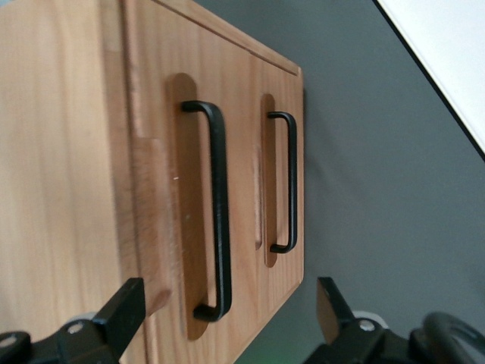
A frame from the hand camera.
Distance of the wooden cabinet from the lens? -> 17.6 centimetres
